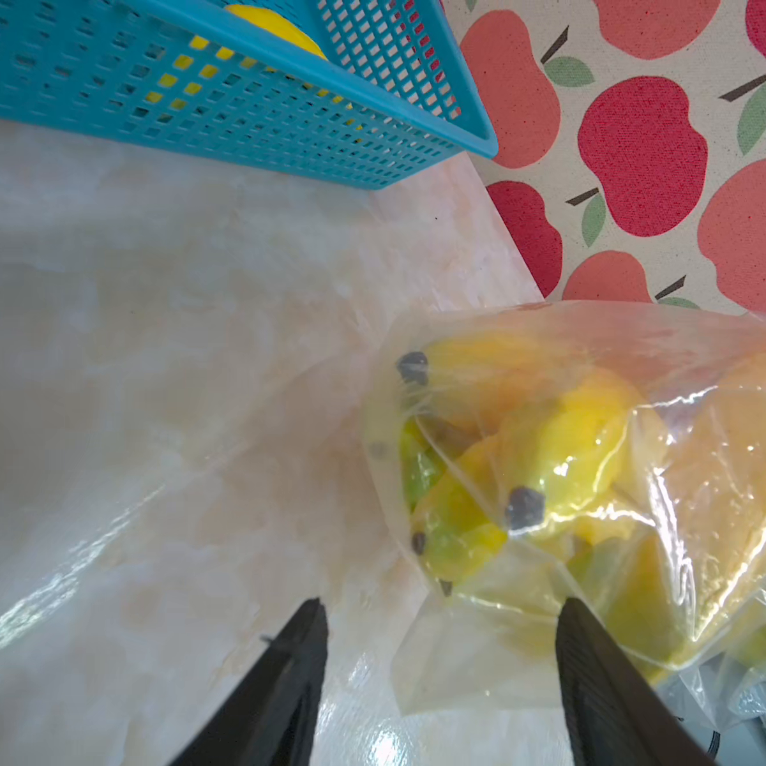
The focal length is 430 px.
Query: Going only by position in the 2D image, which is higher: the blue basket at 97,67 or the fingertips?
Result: the blue basket at 97,67
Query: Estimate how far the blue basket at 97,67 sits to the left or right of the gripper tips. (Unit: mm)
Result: left: 137mm
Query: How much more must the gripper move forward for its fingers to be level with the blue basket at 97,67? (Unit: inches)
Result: 5.5in
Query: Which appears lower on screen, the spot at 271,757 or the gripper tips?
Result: the spot at 271,757
